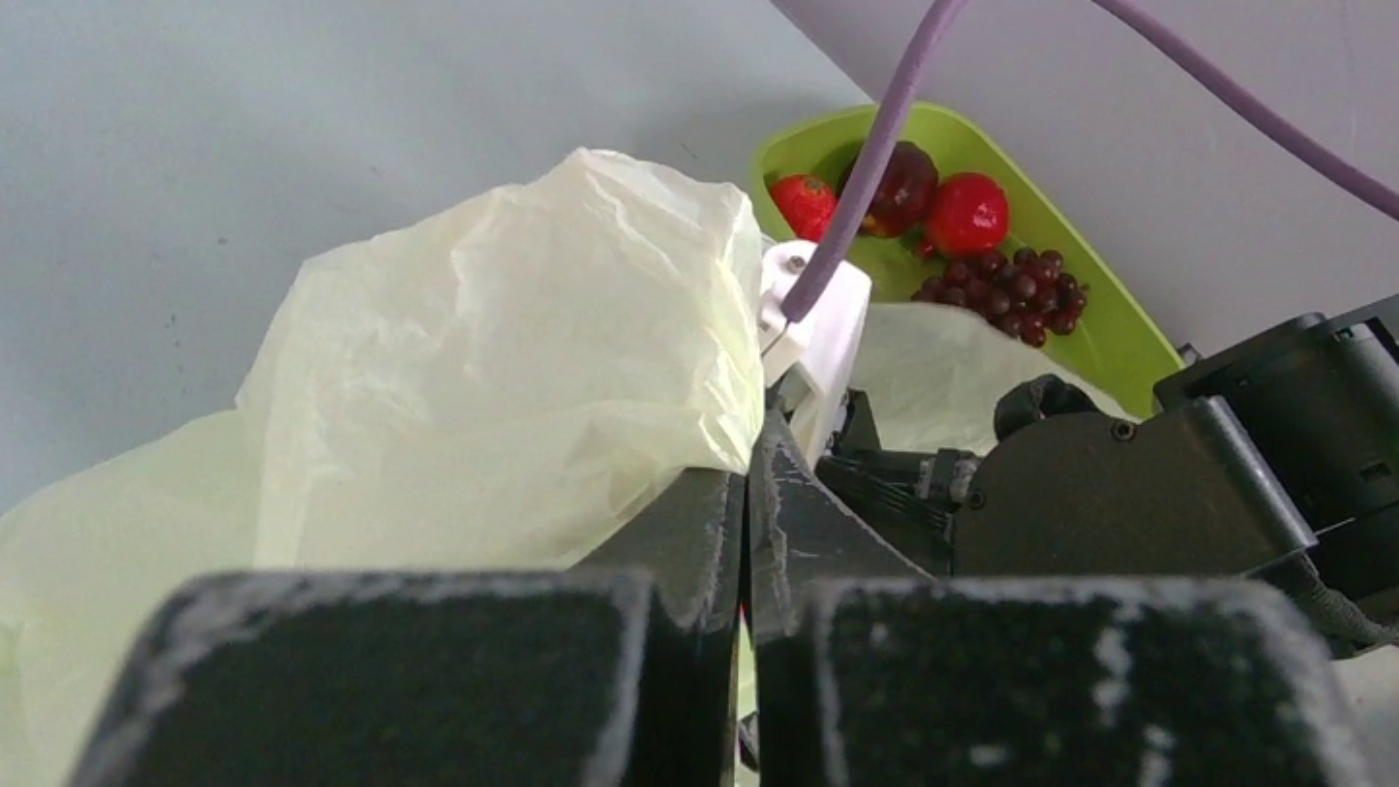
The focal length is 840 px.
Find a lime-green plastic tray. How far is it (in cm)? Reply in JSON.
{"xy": [1115, 351], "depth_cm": 69.7}
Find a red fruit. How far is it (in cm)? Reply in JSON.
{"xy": [967, 223], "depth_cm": 68.6}
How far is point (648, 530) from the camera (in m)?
0.090
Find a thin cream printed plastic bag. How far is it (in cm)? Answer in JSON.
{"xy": [504, 369], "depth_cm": 14.7}
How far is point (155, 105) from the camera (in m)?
0.509
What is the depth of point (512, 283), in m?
0.155
